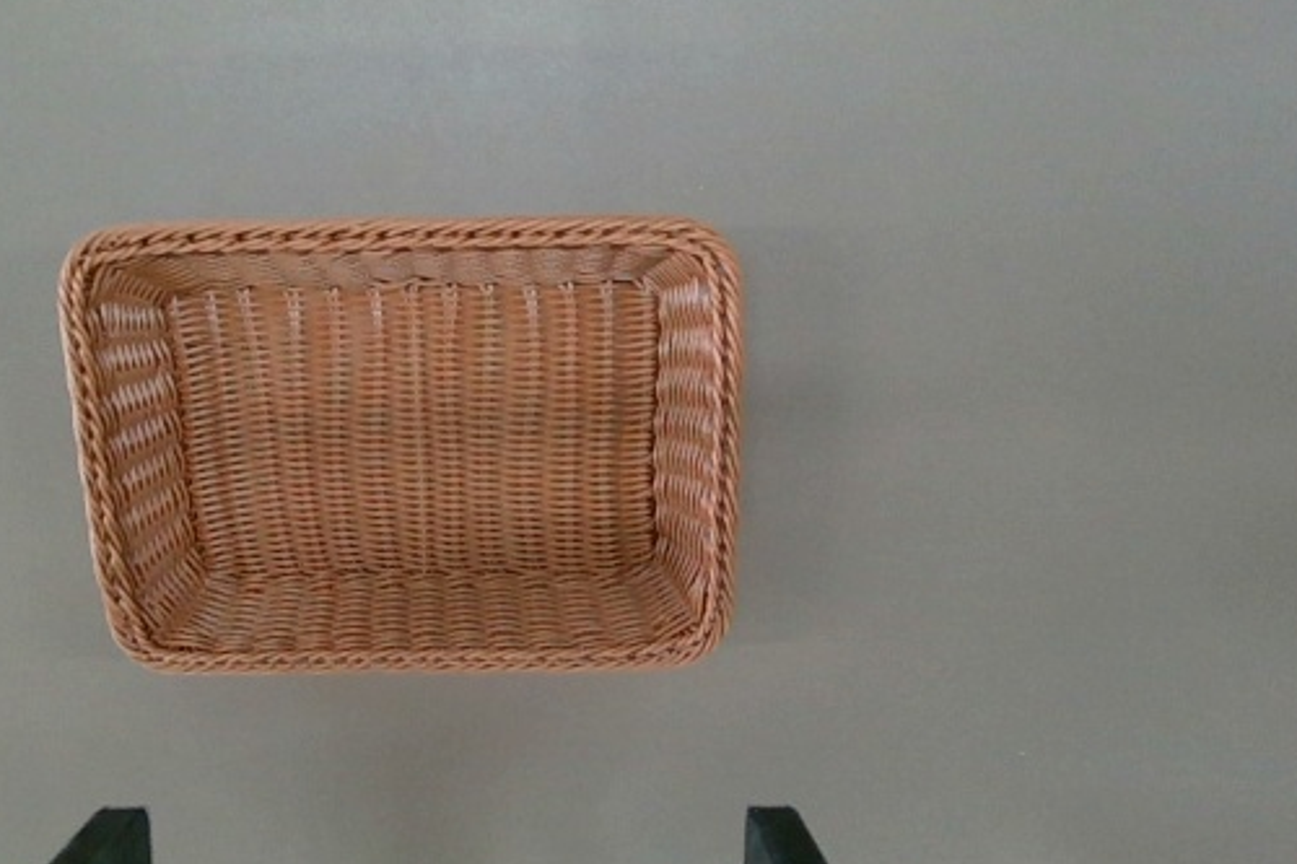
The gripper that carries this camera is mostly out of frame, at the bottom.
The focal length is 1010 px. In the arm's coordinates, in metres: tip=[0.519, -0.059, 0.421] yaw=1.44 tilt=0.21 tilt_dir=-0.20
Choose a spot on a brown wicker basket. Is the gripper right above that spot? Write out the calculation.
Brown wicker basket: pixel (403, 245)
Where the gripper would land: (504, 343)
Gap right in the image ≈ -0.047 m
Gap up in the image ≈ 0.060 m
Image right, in the arm's axes = (cos(yaw), sin(yaw)) = (cos(1.44), sin(1.44)) = (0.130, 0.991)
Image up, in the arm's axes = (-sin(yaw), cos(yaw)) = (-0.991, 0.130)
Move = gap right × image right + gap up × image up = -0.047 × (0.130, 0.991) + 0.060 × (-0.991, 0.130) = (-0.066, -0.039) m
Goal = tip + move = (0.519, -0.059) + (-0.066, -0.039) = (0.453, -0.098) m
Length of the move = √((-0.066)² + (-0.039)²) = 0.077 m
Lined up (within 0.02 m)? 0.077 ≥ 0.02, so no
